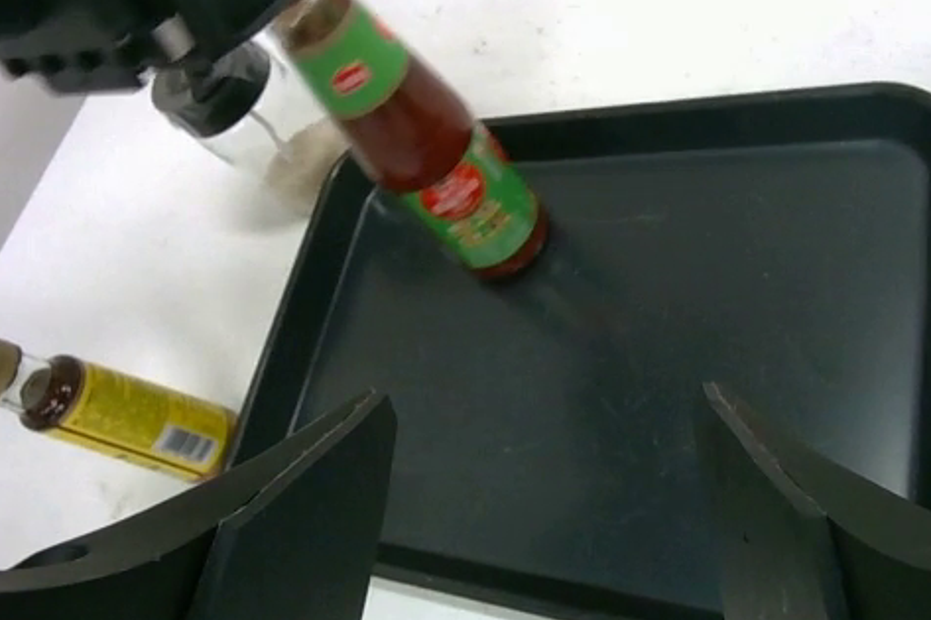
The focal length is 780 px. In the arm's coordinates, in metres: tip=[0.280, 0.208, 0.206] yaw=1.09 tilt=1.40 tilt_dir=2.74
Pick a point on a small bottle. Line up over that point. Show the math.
Small bottle: at (138, 422)
Going straight down, the gripper lands at: (757, 571)
Error right in the picture ≈ -0.272 m
Error up in the picture ≈ 0.079 m
Picture right, in the arm's axes = (cos(yaw), sin(yaw)) = (cos(1.09), sin(1.09)) = (0.462, 0.887)
Picture up, in the arm's axes = (-sin(yaw), cos(yaw)) = (-0.887, 0.462)
Move = error right × picture right + error up × picture up = -0.272 × (0.462, 0.887) + 0.079 × (-0.887, 0.462) = (-0.196, -0.205) m
New position = tip + move = (0.280, 0.208) + (-0.196, -0.205) = (0.084, 0.003) m
Length of the move = √((-0.196)² + (-0.205)²) = 0.284 m
Lined up before the move (within 0.02 m)? 0.284 ≥ 0.02, so no
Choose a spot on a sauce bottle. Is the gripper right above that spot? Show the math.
Sauce bottle: at (418, 140)
Going straight down, the gripper lands at: (757, 571)
Error right in the picture ≈ -0.093 m
Error up in the picture ≈ 0.159 m
Picture right, in the arm's axes = (cos(yaw), sin(yaw)) = (cos(1.09), sin(1.09)) = (0.462, 0.887)
Picture up, in the arm's axes = (-sin(yaw), cos(yaw)) = (-0.887, 0.462)
Move = error right × picture right + error up × picture up = -0.093 × (0.462, 0.887) + 0.159 × (-0.887, 0.462) = (-0.184, -0.009) m
New position = tip + move = (0.280, 0.208) + (-0.184, -0.009) = (0.096, 0.199) m
Length of the move = √((-0.184)² + (-0.009)²) = 0.184 m
Lined up (within 0.02 m)? 0.184 ≥ 0.02, so no
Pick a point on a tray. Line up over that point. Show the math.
Tray: at (764, 245)
Going straight down, the gripper lands at: (757, 571)
Error right in the picture ≈ 0.022 m
Error up in the picture ≈ 0.139 m
Picture right, in the arm's axes = (cos(yaw), sin(yaw)) = (cos(1.09), sin(1.09)) = (0.462, 0.887)
Picture up, in the arm's axes = (-sin(yaw), cos(yaw)) = (-0.887, 0.462)
Move = error right × picture right + error up × picture up = 0.022 × (0.462, 0.887) + 0.139 × (-0.887, 0.462) = (-0.113, 0.084) m
New position = tip + move = (0.280, 0.208) + (-0.113, 0.084) = (0.167, 0.292) m
Length of the move = √((-0.113)² + 0.084²) = 0.141 m
Lined up before the move (within 0.02 m)? 0.141 ≥ 0.02, so no
